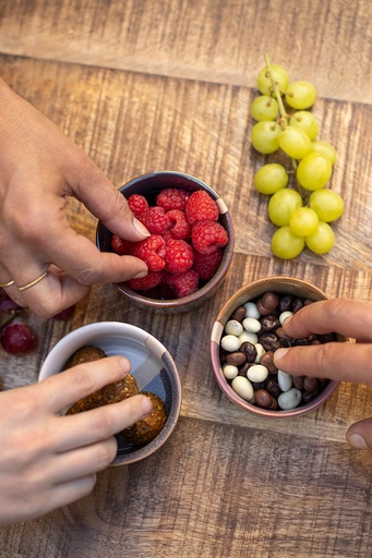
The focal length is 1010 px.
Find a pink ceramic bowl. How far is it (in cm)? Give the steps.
Location: (150, 193)
Edge pixels: (162, 171), (184, 311)
Apparent size = √((184 - 162)² + (311 - 171)²) = 142 px
Physical size ≈ 8.8 cm
Depth = focal length · physical size / apparent size = 1010 · 8.8 / 142 = 62.6 cm
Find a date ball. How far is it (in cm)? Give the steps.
Location: (147, 423)
Edge pixels: (134, 444), (162, 400)
Apparent size = √((162 - 134)² + (444 - 400)²) = 52 px
Physical size ≈ 3.1 cm
Depth = focal length · physical size / apparent size = 1010 · 3.1 / 52 = 60.2 cm
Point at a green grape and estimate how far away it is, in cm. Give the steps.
Location: (283, 206)
Edge pixels: (272, 221), (295, 190)
Apparent size = √((295 - 272)² + (221 - 190)²) = 39 px
Physical size ≈ 2.5 cm
Depth = focal length · physical size / apparent size = 1010 · 2.5 / 39 = 64.7 cm
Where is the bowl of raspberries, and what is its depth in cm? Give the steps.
Location: (175, 241)
Edge pixels: (170, 171), (178, 311)
Apparent size = √((178 - 170)² + (311 - 171)²) = 140 px
Physical size ≈ 8.5 cm
Depth = focal length · physical size / apparent size = 1010 · 8.5 / 140 = 61.3 cm
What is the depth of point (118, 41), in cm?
68.8
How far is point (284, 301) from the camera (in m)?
0.64
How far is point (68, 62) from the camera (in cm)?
68.9
